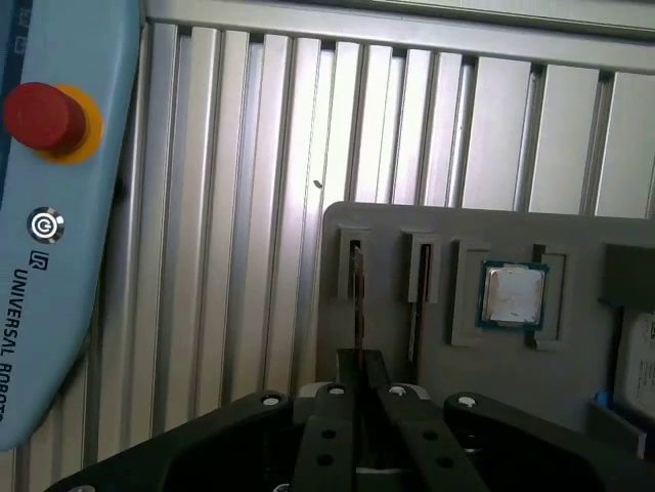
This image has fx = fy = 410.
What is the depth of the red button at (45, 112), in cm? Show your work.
Actual size ≈ 2.8 cm
Edge pixels: (41, 150), (48, 85)
Apparent size = √((48 − 41)² + (150 − 85)²) = 65 px
Distance = focal length × actual size ÷ apparent size = 410 × 2.8 ÷ 65 = 17.7 cm
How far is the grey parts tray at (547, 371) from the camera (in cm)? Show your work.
Actual size ≈ 17.1 cm
Edge pixels: (319, 307), (617, 324)
Apparent size = √((617 − 319)² + (324 − 307)²) = 298 px
Distance = focal length × actual size ÷ apparent size = 410 × 17.1 ÷ 298 = 23.5 cm
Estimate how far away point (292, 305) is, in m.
0.235
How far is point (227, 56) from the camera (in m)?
0.223
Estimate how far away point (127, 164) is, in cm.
22.4
